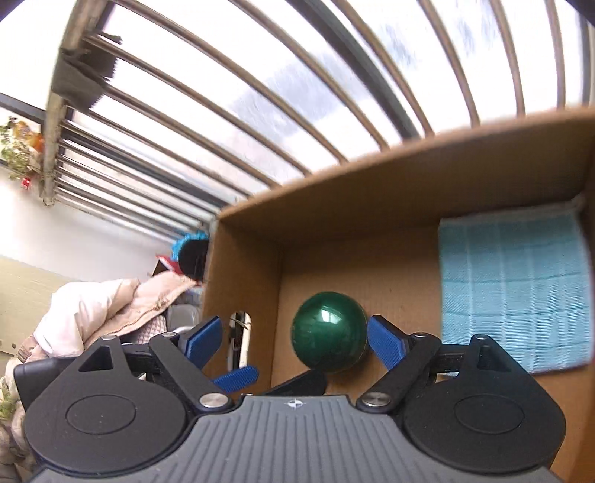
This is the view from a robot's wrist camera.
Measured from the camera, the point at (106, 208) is 111.9 cm away.
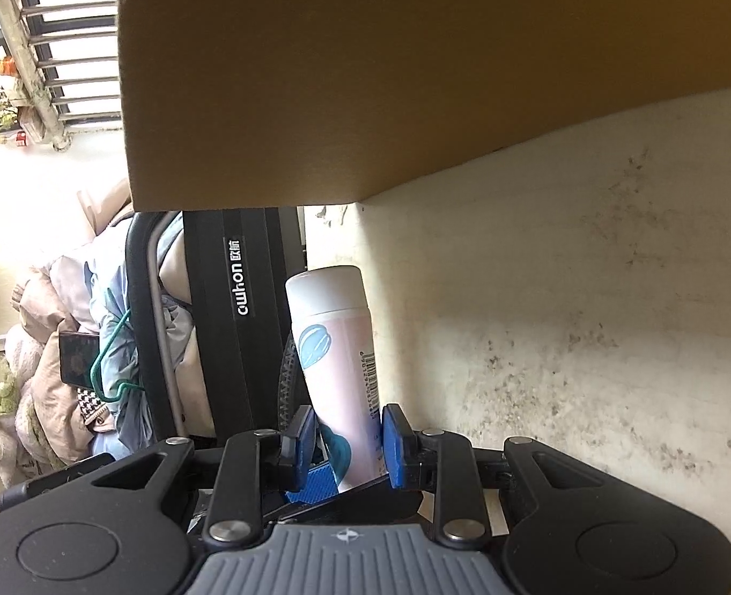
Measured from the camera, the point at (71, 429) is 42.0 cm away.
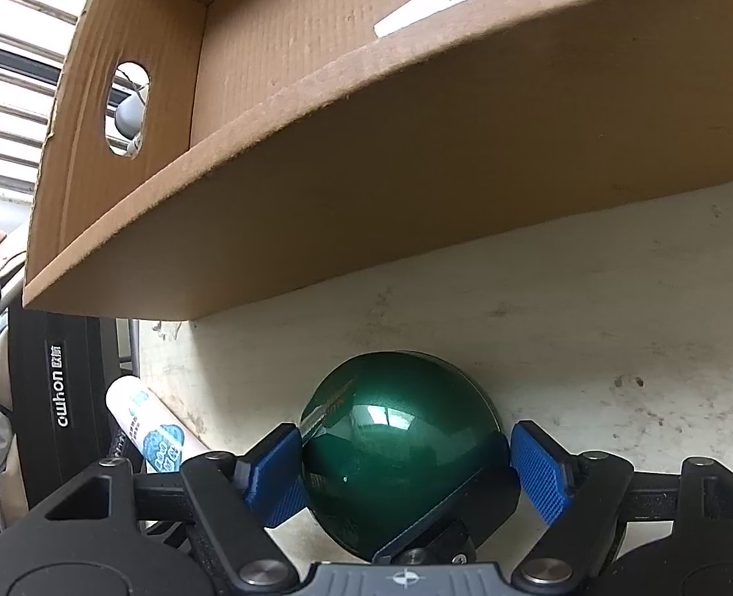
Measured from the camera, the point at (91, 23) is 24.3 cm away.
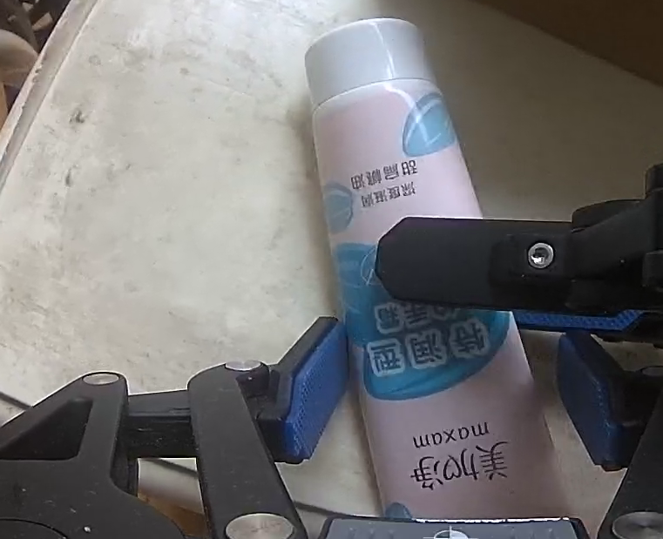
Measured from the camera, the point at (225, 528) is 6.9 cm away.
